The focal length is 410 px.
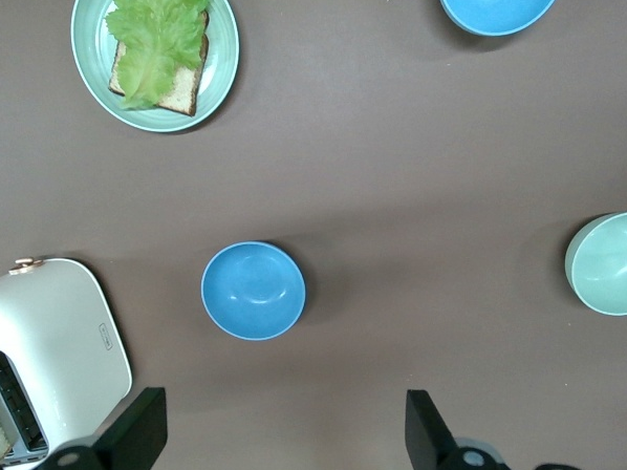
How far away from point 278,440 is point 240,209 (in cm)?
37.5

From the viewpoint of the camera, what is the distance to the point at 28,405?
1.554 feet

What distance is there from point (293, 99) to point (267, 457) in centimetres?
55.2

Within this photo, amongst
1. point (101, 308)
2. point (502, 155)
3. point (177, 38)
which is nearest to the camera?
point (177, 38)

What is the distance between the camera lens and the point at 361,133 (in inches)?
20.70

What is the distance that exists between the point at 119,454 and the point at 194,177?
0.467m

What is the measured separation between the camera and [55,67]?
52.1cm

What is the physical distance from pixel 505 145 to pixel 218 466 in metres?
0.654

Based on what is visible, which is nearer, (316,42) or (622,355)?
(316,42)

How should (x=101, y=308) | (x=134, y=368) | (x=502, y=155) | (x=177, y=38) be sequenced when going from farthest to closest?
(x=134, y=368) > (x=101, y=308) > (x=502, y=155) > (x=177, y=38)

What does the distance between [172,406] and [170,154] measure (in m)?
0.390

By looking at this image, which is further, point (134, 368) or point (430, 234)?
point (134, 368)

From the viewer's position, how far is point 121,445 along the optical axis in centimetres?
11.4

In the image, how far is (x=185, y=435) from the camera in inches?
25.38

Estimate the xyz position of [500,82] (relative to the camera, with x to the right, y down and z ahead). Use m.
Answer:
(0.232, -0.189, 0.505)

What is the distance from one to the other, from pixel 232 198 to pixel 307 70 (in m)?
0.191

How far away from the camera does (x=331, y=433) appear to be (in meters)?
0.633

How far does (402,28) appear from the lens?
496mm

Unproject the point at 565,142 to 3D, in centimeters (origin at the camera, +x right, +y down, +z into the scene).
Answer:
(32.3, -11.9, 51.9)

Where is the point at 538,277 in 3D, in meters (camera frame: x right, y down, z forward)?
(0.314, 0.059, 0.562)

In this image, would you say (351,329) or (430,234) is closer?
(430,234)

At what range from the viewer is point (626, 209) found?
0.536 meters

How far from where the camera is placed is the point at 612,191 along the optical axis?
1.743 feet
